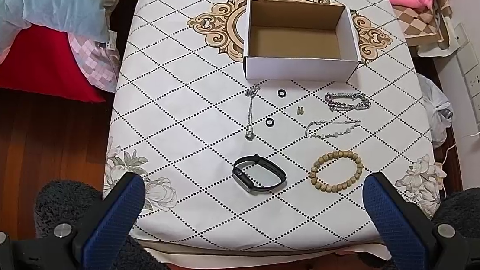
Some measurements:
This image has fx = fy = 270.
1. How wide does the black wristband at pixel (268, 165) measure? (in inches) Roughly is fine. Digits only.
3
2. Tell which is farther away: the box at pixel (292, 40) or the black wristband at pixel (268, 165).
box
